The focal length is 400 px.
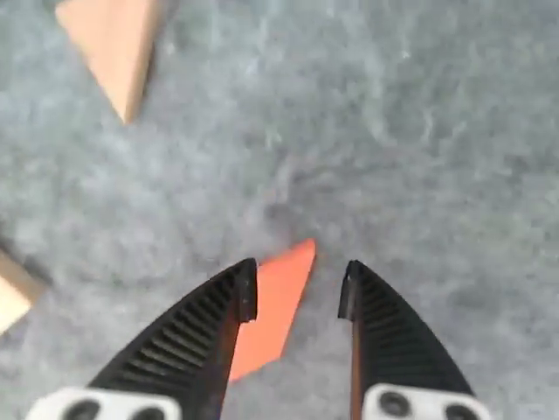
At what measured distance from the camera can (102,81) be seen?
0.379 feet

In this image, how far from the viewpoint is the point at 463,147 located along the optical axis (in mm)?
126

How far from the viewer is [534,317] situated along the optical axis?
0.15 meters

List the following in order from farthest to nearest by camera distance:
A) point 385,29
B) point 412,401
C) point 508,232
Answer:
point 508,232
point 385,29
point 412,401

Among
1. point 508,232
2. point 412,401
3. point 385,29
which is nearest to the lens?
point 412,401

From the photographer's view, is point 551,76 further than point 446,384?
Yes

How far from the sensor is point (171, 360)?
0.09m

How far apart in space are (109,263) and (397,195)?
105mm

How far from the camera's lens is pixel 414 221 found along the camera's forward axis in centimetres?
13.6

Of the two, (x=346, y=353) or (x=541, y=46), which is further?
(x=346, y=353)

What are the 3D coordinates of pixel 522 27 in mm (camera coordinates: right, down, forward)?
(70, -51, 112)

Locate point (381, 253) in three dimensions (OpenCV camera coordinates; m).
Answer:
(0.038, 0.017, 0.141)

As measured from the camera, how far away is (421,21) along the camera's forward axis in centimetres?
11.3

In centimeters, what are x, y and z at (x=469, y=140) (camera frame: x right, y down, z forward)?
(6.1, -2.1, 12.5)

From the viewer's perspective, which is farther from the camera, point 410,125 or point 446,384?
point 410,125

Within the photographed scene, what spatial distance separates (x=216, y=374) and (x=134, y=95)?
8.1 cm

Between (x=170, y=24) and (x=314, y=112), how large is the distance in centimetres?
4.9

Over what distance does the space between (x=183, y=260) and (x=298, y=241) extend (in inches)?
1.66

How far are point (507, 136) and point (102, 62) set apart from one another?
0.12m

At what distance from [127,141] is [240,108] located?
0.125 feet

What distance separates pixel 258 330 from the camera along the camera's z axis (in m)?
0.15

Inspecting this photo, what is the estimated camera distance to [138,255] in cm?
14.4

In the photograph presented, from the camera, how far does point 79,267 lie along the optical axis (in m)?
0.15
